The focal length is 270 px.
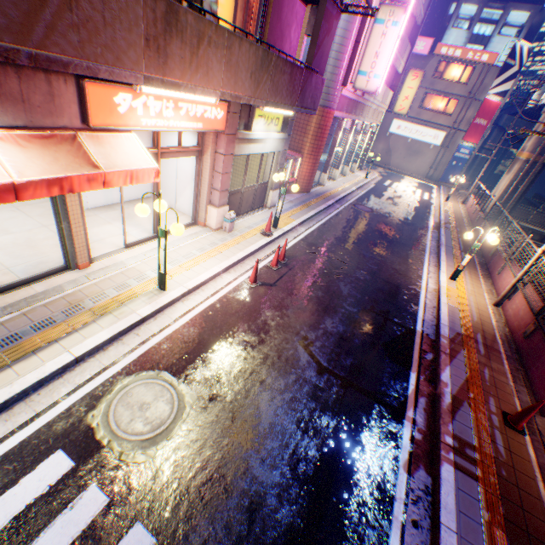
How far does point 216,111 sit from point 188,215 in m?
4.06

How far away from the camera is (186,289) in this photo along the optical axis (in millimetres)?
6938

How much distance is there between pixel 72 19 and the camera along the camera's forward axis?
343 centimetres

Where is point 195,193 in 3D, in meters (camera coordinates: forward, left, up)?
(9.27, 2.62, 2.68)

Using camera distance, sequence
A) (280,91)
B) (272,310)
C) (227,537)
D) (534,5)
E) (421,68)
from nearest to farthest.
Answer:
(227,537) < (272,310) < (280,91) < (421,68) < (534,5)

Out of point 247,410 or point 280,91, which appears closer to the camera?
point 247,410

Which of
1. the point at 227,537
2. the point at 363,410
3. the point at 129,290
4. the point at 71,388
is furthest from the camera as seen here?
the point at 129,290

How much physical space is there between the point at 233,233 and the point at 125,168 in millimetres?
5023

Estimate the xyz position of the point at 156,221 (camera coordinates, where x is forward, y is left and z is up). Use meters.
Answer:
(8.29, 3.54, 1.54)

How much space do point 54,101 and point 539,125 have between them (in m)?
30.1

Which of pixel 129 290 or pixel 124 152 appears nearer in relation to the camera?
pixel 124 152

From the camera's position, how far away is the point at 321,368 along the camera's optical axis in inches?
241

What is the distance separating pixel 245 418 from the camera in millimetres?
4816

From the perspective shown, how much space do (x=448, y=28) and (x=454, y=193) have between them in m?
40.0

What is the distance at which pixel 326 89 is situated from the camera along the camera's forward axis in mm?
13586

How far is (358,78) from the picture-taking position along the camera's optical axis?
14102 millimetres

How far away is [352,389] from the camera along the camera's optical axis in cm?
583

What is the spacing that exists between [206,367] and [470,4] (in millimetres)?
70070

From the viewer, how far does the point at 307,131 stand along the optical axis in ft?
48.1

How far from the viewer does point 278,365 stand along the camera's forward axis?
5906 millimetres

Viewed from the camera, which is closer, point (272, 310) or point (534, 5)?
point (272, 310)

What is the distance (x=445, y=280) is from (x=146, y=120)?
11443mm

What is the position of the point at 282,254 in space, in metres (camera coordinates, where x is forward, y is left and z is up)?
(9.48, -0.34, 0.64)
